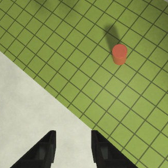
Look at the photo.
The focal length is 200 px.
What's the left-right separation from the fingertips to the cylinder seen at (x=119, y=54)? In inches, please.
2.8 inches to the right
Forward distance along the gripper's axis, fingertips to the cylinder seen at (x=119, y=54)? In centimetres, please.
15.5 centimetres
